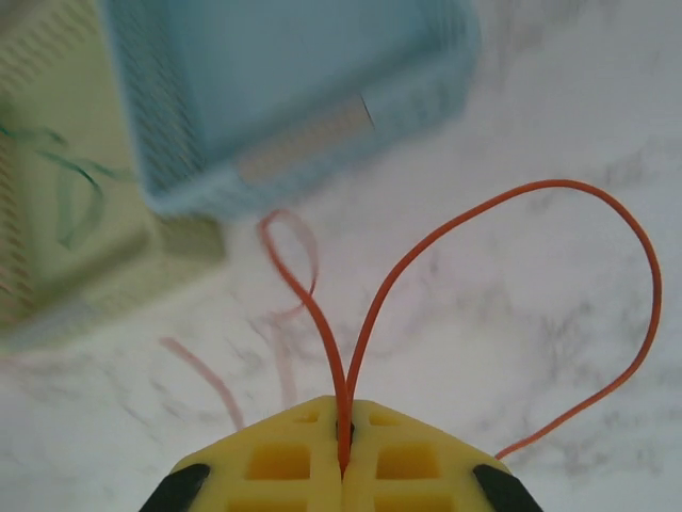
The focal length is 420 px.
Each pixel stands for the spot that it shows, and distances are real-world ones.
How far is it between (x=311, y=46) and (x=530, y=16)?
0.154 meters

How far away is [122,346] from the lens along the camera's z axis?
13.93 inches

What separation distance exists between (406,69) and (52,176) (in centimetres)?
34.6

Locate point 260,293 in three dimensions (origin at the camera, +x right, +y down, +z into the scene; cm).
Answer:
(-6.0, 2.6, 31.5)

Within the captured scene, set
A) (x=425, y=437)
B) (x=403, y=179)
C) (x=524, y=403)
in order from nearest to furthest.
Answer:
(x=425, y=437)
(x=524, y=403)
(x=403, y=179)

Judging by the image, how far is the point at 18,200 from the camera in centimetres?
39.9

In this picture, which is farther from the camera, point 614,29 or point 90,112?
point 90,112

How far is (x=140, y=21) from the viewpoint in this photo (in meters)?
0.323

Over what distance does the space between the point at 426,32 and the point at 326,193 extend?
0.430ft

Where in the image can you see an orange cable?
(613,201)

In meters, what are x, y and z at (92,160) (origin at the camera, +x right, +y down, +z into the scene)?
(-0.232, -0.092, 0.388)

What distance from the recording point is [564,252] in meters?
0.249

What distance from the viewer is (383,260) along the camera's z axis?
0.939 feet

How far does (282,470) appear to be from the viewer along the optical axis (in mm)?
72

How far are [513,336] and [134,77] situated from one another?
0.302 metres

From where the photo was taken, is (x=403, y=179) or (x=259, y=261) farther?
(x=259, y=261)

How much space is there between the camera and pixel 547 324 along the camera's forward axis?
24.8 centimetres

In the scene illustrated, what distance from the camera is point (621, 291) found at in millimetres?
237
